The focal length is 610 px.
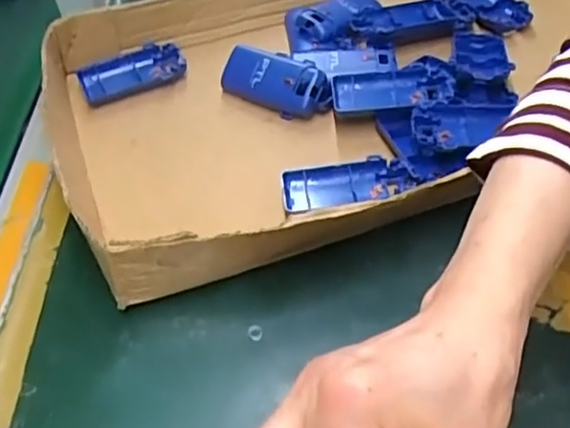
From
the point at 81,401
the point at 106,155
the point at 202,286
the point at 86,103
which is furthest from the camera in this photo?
the point at 86,103

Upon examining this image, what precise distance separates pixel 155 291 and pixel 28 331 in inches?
3.46

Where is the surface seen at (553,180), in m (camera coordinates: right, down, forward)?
(0.117, -0.015, 0.269)

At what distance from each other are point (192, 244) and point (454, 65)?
30.0 cm

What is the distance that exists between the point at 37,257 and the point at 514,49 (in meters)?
0.464

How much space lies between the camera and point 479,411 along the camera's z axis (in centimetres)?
21.5

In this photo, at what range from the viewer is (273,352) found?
383 millimetres

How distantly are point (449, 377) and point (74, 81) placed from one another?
456 millimetres

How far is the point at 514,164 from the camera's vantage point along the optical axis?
0.286 meters

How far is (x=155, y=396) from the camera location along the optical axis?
14.34 inches

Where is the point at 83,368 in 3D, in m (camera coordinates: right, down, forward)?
(-0.124, 0.095, 0.377)

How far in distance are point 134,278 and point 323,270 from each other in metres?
0.125

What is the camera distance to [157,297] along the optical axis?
397 mm

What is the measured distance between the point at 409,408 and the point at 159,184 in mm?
325

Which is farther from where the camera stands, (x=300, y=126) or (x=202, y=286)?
(x=300, y=126)

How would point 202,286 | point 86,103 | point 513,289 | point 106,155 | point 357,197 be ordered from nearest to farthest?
point 513,289 < point 202,286 < point 357,197 < point 106,155 < point 86,103

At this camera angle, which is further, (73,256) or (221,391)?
(73,256)

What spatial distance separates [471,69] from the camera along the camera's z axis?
53.4 centimetres

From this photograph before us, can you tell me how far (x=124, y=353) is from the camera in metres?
0.382

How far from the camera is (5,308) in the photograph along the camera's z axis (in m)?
0.405

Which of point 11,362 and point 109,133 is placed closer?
point 11,362

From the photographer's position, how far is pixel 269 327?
390mm

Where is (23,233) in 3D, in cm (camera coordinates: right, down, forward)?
(-19.2, 1.4, 44.7)
